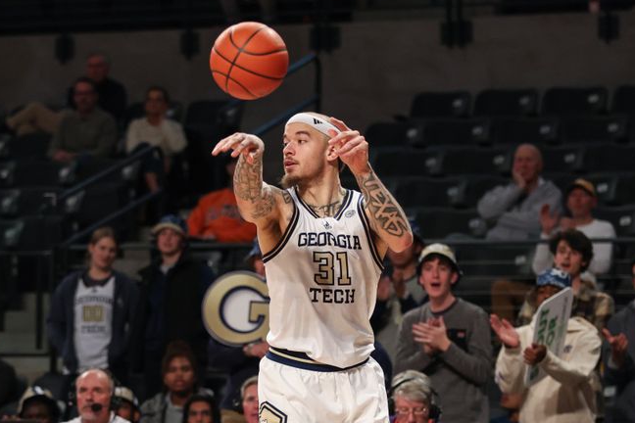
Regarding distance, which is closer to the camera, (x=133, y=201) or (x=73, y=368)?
(x=73, y=368)

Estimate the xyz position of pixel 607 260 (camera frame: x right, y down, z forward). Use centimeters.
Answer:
(209, 36, 1843)

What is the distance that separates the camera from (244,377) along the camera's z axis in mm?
16697

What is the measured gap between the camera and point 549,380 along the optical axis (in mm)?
14957

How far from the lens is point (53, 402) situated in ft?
55.4

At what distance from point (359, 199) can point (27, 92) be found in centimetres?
1894

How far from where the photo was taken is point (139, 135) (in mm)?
24283

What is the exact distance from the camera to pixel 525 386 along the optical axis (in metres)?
14.7

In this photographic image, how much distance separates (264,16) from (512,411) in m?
11.4

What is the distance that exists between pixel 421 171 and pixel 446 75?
3683mm

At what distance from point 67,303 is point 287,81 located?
9.33 m

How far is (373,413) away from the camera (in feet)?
34.1

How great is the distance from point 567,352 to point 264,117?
12938 millimetres

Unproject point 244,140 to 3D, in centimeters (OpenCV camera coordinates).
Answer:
(-28, -28, 995)

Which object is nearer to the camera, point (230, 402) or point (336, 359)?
point (336, 359)

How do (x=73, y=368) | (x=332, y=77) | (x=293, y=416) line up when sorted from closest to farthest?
(x=293, y=416), (x=73, y=368), (x=332, y=77)

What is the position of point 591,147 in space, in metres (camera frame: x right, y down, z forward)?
(2.43, -0.57, 22.71)

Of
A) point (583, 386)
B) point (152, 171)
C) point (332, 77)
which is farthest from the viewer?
point (332, 77)

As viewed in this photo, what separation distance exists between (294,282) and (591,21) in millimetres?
16168

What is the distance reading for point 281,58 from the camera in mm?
11788

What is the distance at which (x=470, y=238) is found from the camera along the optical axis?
19.8 metres

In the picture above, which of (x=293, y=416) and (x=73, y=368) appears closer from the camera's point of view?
(x=293, y=416)

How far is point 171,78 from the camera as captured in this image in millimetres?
28575
